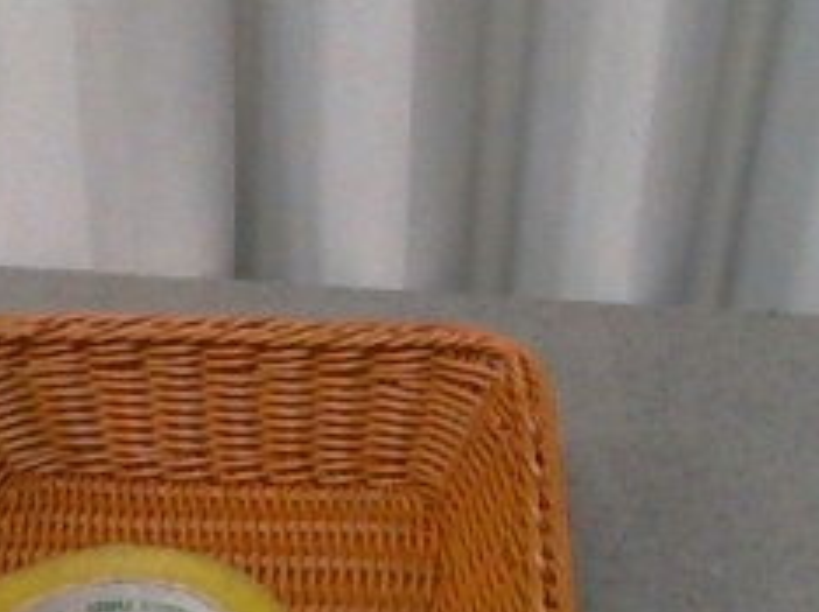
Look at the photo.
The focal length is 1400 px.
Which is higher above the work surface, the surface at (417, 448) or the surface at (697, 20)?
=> surface at (697, 20)
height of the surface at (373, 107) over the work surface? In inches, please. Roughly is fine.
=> 4
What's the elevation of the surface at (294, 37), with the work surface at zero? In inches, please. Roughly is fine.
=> 5
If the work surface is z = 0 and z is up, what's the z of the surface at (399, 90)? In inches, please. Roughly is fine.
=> 4
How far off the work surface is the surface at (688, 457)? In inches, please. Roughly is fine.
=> 0
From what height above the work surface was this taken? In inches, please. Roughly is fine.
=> 14
